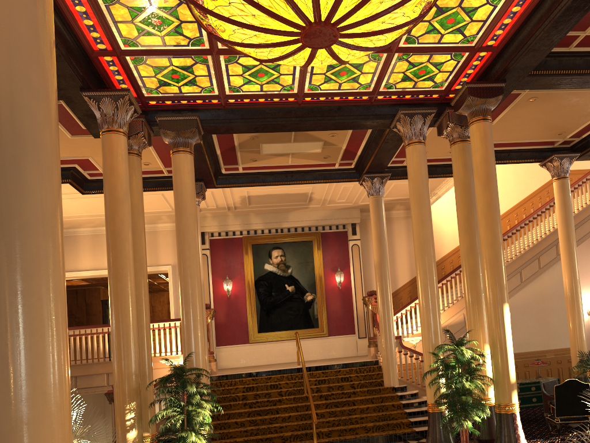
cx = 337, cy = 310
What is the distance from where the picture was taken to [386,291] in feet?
38.1

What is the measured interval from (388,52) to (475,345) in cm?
480

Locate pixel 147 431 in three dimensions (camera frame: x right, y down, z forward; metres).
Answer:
(-2.86, 1.86, 7.72)

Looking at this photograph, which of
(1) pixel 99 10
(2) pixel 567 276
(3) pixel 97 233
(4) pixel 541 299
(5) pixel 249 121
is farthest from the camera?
(3) pixel 97 233

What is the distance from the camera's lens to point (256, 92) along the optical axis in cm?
804

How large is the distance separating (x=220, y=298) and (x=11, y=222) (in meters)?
13.8

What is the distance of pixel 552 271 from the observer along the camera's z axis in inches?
539

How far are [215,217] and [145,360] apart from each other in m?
8.78

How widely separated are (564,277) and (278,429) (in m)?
7.28

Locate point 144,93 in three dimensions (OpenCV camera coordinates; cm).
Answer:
(-299, -336, 777)

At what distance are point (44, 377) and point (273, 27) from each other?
4.80m

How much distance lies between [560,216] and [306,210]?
767 cm

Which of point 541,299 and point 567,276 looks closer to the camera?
point 567,276

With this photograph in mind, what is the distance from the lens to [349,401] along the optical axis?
36.1 feet

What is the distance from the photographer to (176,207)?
8041mm

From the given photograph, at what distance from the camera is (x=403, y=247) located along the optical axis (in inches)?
674

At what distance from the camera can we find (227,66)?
723cm

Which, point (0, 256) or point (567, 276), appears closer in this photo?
point (0, 256)

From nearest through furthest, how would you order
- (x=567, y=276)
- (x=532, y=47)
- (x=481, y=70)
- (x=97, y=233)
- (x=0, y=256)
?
(x=0, y=256), (x=532, y=47), (x=481, y=70), (x=567, y=276), (x=97, y=233)

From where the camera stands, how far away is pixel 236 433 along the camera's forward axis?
10.1 meters

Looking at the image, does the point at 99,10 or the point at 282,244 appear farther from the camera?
the point at 282,244

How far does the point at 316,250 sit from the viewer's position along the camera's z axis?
16.4 meters

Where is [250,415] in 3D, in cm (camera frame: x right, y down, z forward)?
(-175, 222, 1069)
